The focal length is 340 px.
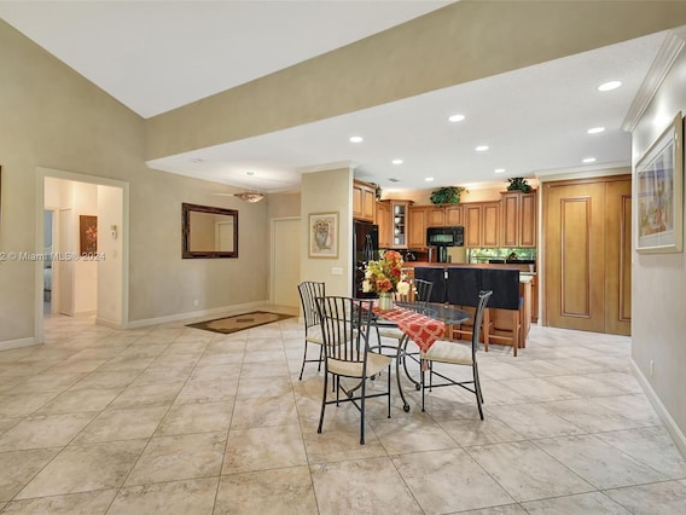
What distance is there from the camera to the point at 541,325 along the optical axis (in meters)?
6.08

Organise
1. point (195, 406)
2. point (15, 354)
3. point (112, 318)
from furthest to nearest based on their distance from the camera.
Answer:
point (112, 318)
point (15, 354)
point (195, 406)

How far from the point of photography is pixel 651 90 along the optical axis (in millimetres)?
2902

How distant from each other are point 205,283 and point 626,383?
6480mm

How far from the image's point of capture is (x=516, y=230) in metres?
6.66

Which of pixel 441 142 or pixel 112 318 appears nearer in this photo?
pixel 441 142

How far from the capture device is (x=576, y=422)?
2.64 metres

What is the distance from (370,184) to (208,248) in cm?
344

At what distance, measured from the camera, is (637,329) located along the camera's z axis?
11.4ft

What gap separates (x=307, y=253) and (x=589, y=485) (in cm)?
472

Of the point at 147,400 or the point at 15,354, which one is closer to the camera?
the point at 147,400

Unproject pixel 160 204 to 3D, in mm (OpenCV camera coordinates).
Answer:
(-3231, -928, 5982)

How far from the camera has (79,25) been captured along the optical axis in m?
3.88

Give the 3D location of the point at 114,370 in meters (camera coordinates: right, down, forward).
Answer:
(-2.47, 1.21, 3.64)

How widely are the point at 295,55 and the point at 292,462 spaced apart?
13.0ft

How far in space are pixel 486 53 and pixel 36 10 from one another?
4.89 meters

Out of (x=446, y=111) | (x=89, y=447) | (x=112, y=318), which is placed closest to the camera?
(x=89, y=447)

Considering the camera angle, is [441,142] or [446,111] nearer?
[446,111]

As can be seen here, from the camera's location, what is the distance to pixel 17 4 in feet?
12.4

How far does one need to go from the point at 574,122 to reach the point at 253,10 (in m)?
3.51

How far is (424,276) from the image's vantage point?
16.8ft

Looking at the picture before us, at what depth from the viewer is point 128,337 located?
16.3 feet

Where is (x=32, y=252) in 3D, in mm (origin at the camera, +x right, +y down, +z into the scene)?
(-4160, -75, 4504)
